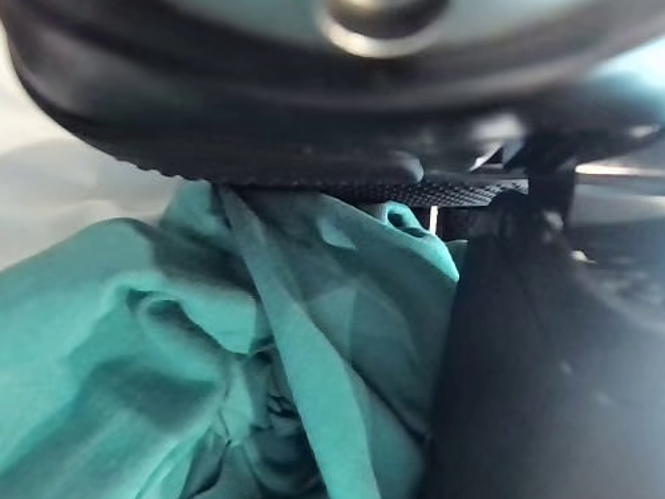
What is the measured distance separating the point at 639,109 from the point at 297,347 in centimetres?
6.2

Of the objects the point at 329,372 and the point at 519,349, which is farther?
the point at 329,372

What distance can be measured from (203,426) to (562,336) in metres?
0.067

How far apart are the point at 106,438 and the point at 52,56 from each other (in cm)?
6.4

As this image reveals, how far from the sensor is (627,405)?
43 millimetres

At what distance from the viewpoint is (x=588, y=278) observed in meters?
0.043

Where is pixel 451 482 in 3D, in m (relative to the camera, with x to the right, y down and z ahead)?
(0.020, 0.038, 0.062)

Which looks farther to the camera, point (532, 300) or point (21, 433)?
point (21, 433)

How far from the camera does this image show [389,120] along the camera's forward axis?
0.053 metres

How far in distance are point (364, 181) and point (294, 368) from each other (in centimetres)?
3.6

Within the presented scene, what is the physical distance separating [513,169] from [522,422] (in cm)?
3.8

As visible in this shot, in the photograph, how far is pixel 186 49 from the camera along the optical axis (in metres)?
0.048

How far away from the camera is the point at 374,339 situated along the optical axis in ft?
0.250

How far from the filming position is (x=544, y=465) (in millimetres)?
48

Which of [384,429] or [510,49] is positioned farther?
[384,429]

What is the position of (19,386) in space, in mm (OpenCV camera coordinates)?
(-56, 25, 76)

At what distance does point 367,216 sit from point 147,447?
0.061 metres

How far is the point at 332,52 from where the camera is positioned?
0.047 metres

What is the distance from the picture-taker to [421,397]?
74mm

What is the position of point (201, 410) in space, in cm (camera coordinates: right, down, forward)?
(-2.5, 3.2, 7.9)

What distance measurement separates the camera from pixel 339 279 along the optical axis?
0.262 ft
